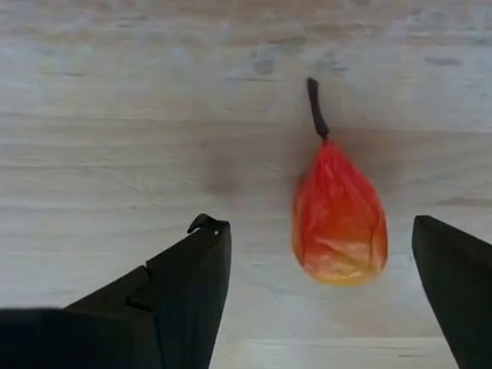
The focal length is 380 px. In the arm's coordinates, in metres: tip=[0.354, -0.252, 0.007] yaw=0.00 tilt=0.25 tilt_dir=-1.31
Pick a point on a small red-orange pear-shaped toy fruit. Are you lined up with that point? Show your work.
Small red-orange pear-shaped toy fruit: at (337, 217)
Where the gripper would land: (320, 228)
Offset right in the picture ≈ 0.002 m
Offset up in the picture ≈ 0.016 m
Picture right, in the arm's axes = (cos(yaw), sin(yaw)) = (cos(0.00), sin(0.00)) = (1.000, 0.000)
Picture up, in the arm's axes = (-sin(yaw), cos(yaw)) = (0.000, 1.000)
Move = offset right × picture right + offset up × picture up = 0.002 × (1.000, 0.000) + 0.016 × (0.000, 1.000) = (0.002, 0.016) m
Goal = tip + move = (0.354, -0.252) + (0.002, 0.016) = (0.356, -0.236) m
Distance to move = √(0.002² + 0.016²) = 0.016 m
Lined up (within 0.02 m)? 0.016 < 0.02, so yes
